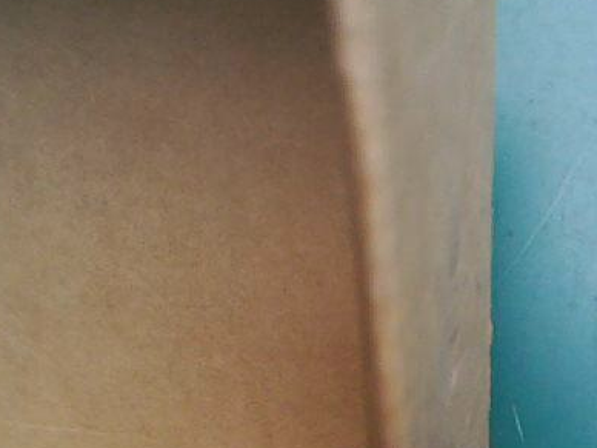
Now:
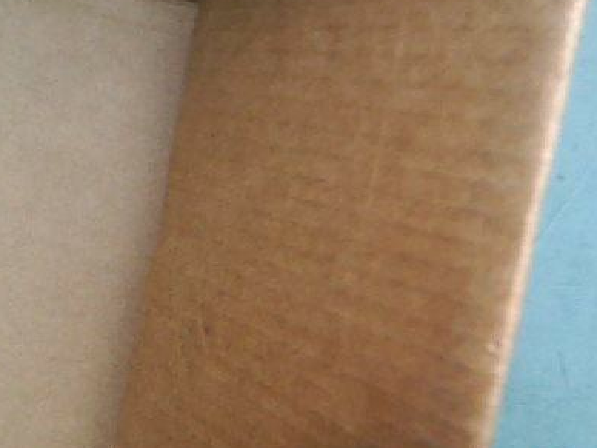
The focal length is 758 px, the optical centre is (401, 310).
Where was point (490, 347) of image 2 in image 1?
moved
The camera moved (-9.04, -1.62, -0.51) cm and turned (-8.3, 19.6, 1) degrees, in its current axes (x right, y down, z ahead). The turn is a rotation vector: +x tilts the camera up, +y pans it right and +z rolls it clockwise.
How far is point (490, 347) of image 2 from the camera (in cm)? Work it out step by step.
In image 1: it moved, so can't triangulate
Depth ≈ 10.7 cm
